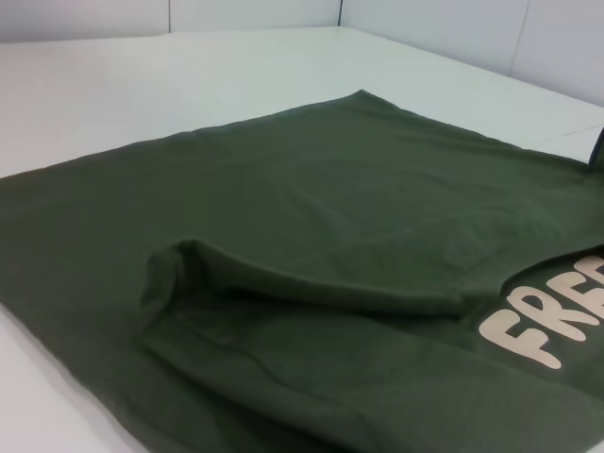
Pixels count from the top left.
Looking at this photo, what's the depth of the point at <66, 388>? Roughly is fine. 26cm
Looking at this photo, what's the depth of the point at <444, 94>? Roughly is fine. 79cm
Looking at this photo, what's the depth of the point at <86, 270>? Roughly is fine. 34cm
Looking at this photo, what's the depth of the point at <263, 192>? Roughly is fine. 46cm
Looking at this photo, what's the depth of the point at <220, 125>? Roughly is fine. 59cm
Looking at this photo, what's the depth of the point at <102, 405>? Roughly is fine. 26cm
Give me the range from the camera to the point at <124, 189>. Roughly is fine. 44cm
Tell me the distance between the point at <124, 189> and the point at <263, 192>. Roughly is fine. 11cm
